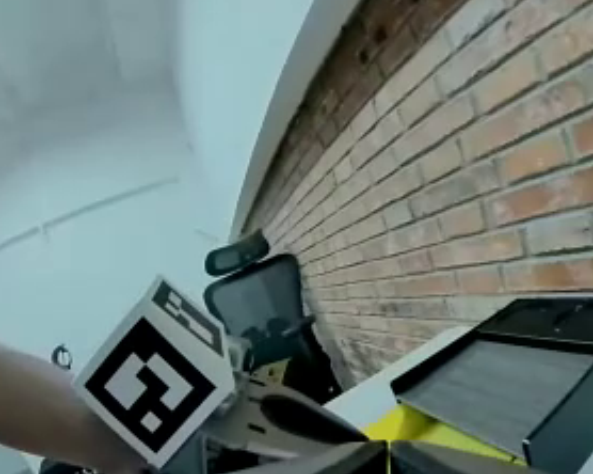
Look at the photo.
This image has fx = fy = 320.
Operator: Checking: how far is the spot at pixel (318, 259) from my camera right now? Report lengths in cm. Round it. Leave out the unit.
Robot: 131
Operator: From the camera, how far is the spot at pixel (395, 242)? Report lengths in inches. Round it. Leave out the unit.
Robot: 30
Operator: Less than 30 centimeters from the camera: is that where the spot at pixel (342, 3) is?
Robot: No
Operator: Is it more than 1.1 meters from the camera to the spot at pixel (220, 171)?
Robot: Yes
